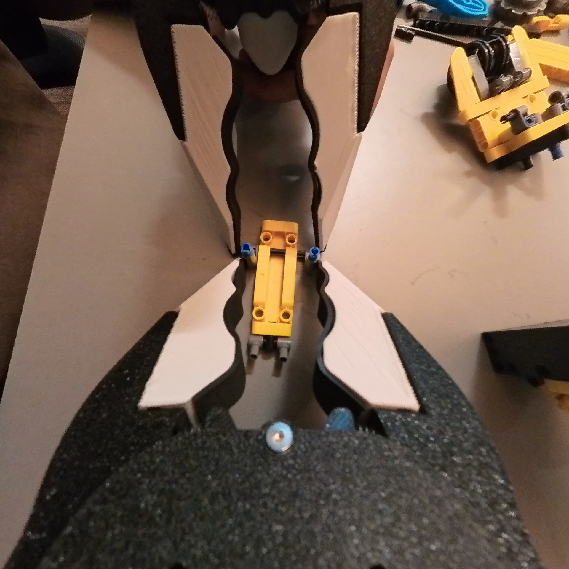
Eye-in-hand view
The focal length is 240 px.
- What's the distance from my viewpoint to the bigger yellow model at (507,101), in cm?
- Approx. 16.5 centimeters
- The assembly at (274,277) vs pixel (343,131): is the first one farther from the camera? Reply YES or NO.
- YES
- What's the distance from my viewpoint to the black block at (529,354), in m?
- Approx. 0.120 meters
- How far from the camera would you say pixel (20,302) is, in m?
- Approx. 0.148 meters
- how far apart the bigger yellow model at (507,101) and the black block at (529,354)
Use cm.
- Approx. 17.1 centimeters
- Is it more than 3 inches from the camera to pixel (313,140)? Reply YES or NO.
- YES
